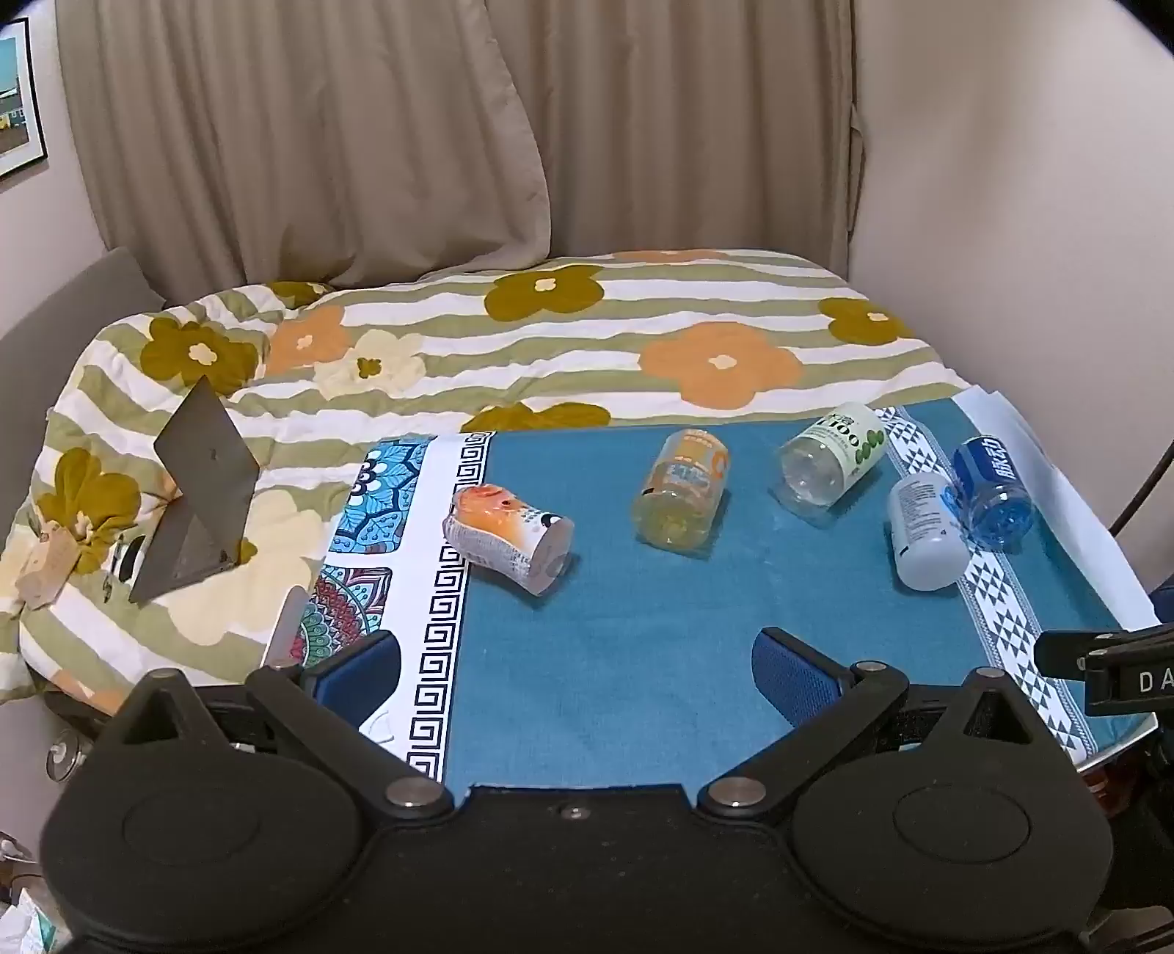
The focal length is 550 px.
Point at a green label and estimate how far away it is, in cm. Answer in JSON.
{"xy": [833, 456], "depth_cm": 39.3}
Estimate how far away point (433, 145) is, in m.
1.121
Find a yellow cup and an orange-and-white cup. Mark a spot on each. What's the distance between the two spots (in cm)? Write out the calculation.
Yellow cup: at (683, 489), depth: about 38.2 cm
Orange-and-white cup: at (508, 538), depth: about 36.8 cm
Difference across the image: about 12.6 cm
Depth difference = 38.2 - 36.8 = 1.4 cm
Straight-line distance = sqrt(difference across the image^2 + depth difference^2) = sqrt(12.6^2 + 1.4^2) = 12.7 cm
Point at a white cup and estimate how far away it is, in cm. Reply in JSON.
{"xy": [927, 533], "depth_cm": 33.4}
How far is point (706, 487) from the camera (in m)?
0.391
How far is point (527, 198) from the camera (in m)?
1.180
